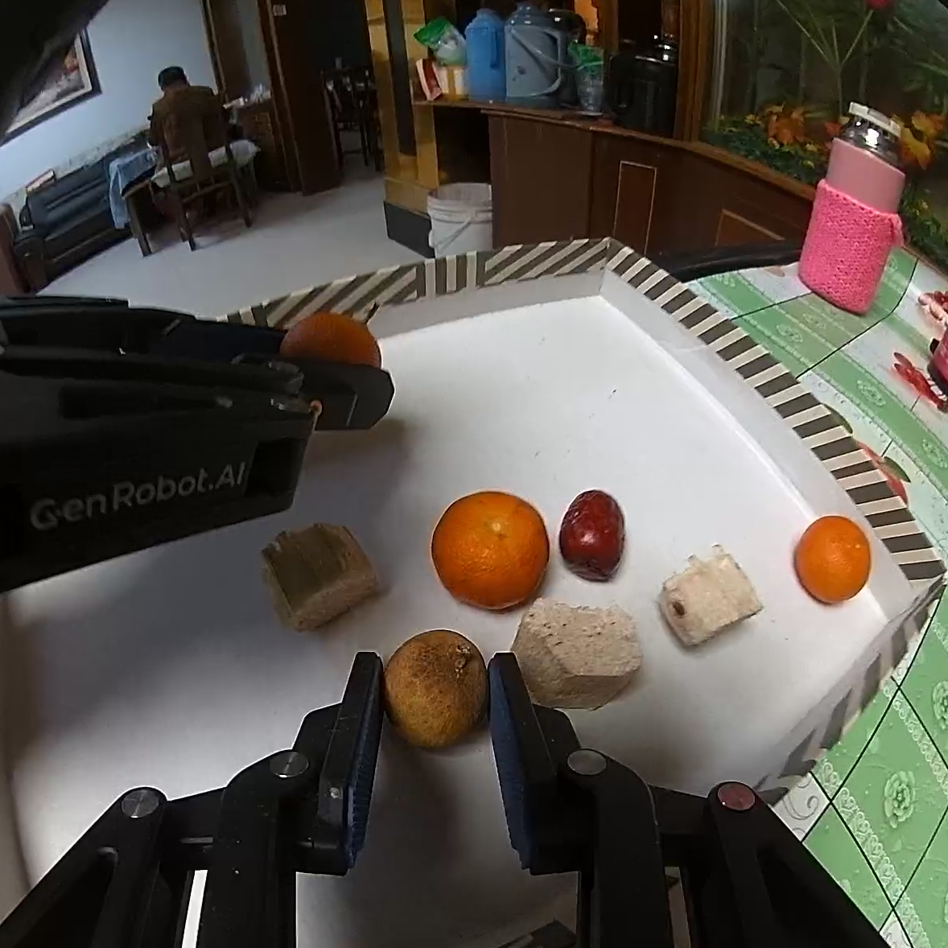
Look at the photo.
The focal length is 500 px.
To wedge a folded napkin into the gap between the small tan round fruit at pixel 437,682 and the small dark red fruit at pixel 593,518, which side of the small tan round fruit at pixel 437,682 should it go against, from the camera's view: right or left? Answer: right
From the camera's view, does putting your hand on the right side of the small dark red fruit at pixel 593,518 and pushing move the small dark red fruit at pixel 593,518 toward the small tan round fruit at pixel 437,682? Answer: yes
